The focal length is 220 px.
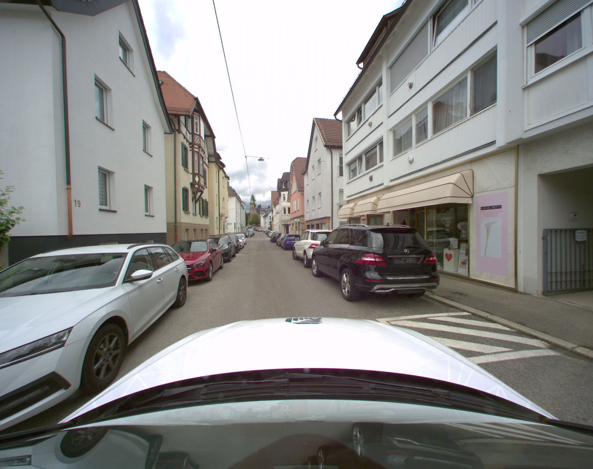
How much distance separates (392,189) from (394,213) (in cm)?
107

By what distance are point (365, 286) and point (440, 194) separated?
3.91 meters

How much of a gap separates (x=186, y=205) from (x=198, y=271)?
12.2 m

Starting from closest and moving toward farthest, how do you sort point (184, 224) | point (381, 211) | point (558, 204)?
point (558, 204)
point (381, 211)
point (184, 224)

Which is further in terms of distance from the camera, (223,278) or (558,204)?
(223,278)

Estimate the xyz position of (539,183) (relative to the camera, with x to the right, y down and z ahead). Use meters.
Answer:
(5.24, -1.07, 4.87)

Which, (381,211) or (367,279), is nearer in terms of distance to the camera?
(367,279)

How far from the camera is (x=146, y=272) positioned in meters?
3.14

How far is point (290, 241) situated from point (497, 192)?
50.4ft

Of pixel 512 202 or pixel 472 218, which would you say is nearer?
pixel 512 202

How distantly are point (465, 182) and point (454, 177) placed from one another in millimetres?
318

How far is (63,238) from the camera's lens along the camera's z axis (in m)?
6.08

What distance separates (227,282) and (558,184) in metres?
8.93

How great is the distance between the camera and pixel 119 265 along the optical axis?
3107 mm

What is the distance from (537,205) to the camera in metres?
4.88

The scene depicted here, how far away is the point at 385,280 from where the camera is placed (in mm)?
4442

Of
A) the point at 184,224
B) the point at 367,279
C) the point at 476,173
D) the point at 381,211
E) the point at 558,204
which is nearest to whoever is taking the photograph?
the point at 367,279

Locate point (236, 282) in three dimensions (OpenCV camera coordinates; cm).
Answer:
(-209, 158, 727)

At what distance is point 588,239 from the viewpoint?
5.17 metres

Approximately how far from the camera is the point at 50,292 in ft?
8.14

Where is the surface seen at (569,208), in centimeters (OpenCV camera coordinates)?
(615, -54, 507)

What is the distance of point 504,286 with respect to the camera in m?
5.35

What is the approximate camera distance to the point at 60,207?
5.99 meters
